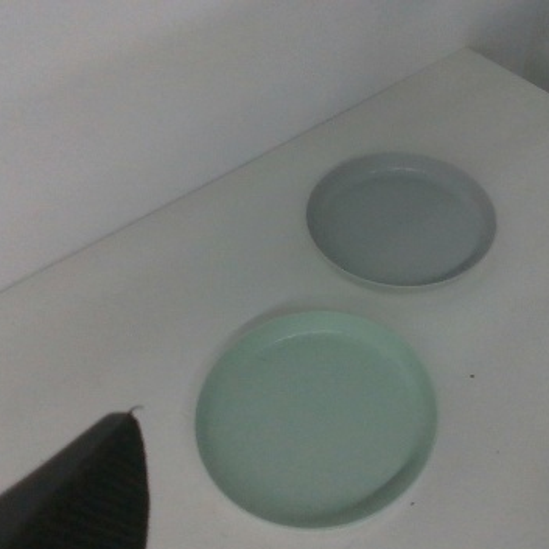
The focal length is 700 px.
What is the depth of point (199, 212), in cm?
74.1
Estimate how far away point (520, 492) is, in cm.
52.8
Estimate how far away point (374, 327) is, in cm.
60.8
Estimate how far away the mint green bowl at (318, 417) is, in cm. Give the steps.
True size ≈ 18.8 cm
Opposite edges: (196, 419), (434, 419)
Size in pixels = 434 − 196 = 238 px
Distance from the camera = focal length × true size / size in pixels = 700 × 18.8 / 238 = 55.3 cm
